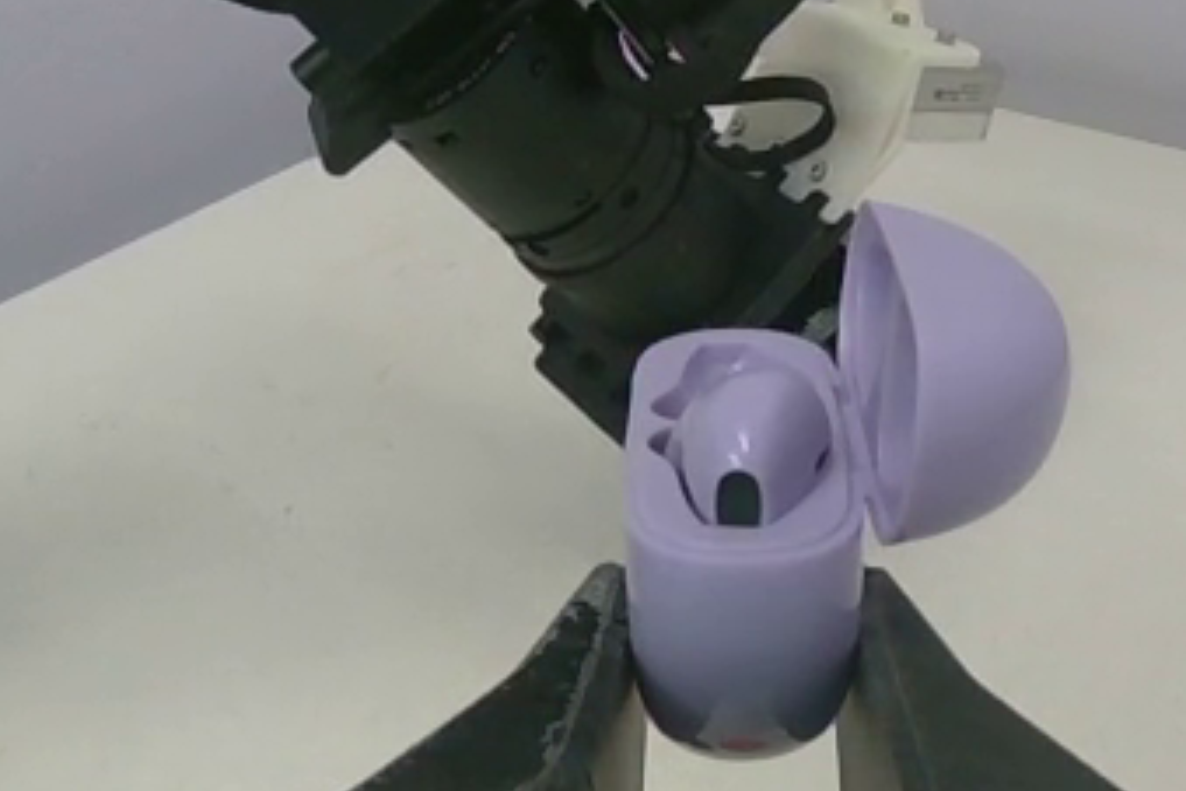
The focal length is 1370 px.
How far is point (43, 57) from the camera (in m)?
0.749
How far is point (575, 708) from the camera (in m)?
0.102
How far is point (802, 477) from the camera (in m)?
0.112
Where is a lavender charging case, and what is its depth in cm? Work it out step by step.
Location: (767, 446)
Opposite edges: (638, 660), (984, 238)
Apparent span = √((984 − 638)² + (660 − 238)²) = 546 px
Actual span ≈ 4.7 cm
Distance from the camera = focal length × actual span / apparent span = 1370 × 4.7 / 546 = 11.8 cm
